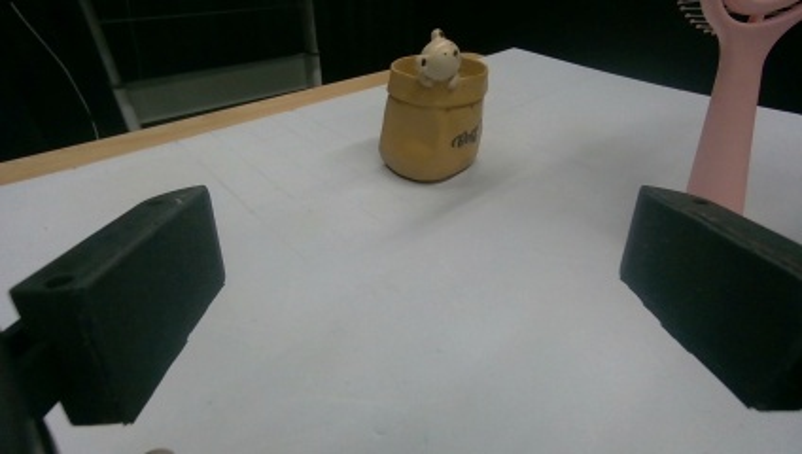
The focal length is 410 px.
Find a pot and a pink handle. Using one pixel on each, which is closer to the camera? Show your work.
Pot: at (434, 118), depth: about 29.1 cm
Pink handle: at (727, 122), depth: about 22.6 cm
Depths: 22.6 < 29.1
Answer: pink handle
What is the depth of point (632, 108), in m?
0.47
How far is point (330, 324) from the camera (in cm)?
20.7
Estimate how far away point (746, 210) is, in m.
0.30
